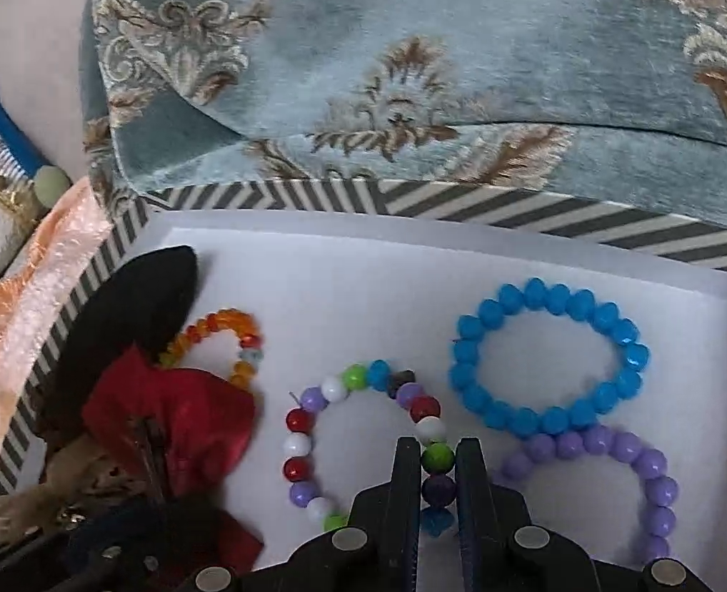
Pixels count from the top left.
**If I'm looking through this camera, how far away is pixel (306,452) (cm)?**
15.0 cm

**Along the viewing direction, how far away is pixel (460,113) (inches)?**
7.3 in

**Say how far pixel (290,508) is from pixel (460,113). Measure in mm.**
178 mm

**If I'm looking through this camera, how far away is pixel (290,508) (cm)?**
14.1 cm

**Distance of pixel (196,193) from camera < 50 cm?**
yes

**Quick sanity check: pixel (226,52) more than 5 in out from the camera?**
yes

